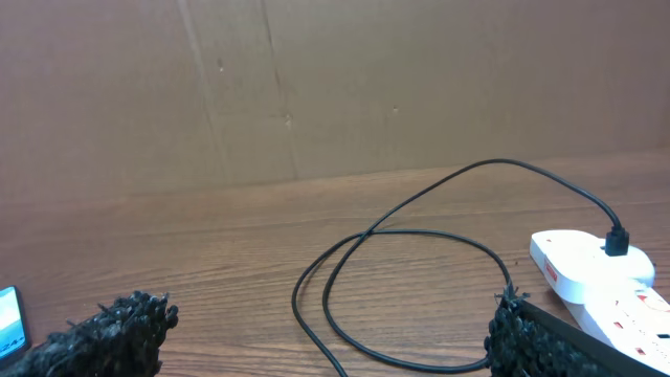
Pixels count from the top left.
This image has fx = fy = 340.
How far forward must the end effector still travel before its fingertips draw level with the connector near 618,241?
Roughly 15.3 cm
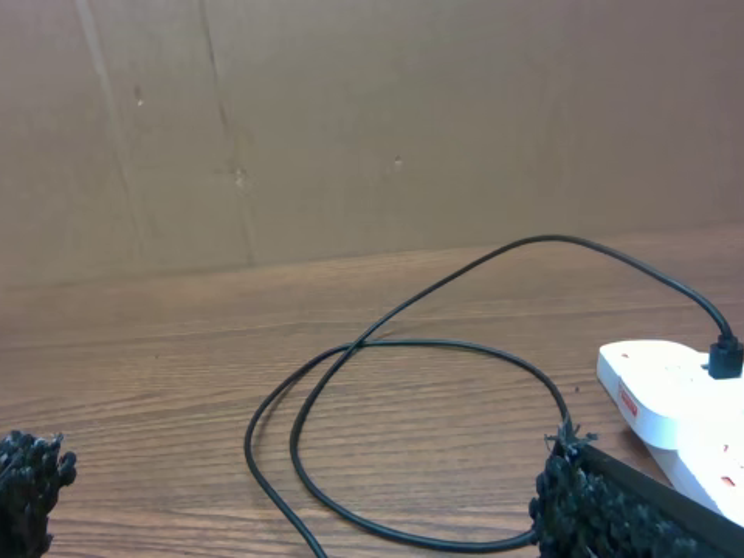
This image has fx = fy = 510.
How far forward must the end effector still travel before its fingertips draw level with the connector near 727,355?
Roughly 15.3 cm
